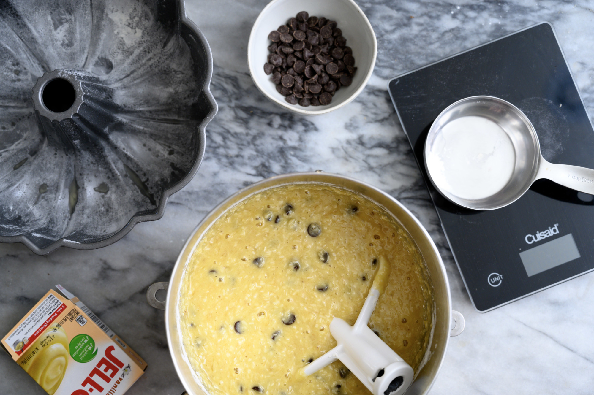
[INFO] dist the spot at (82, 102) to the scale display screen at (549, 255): 369 mm
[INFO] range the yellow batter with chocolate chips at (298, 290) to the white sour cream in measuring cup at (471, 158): 176 mm
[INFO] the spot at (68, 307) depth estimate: 370 mm
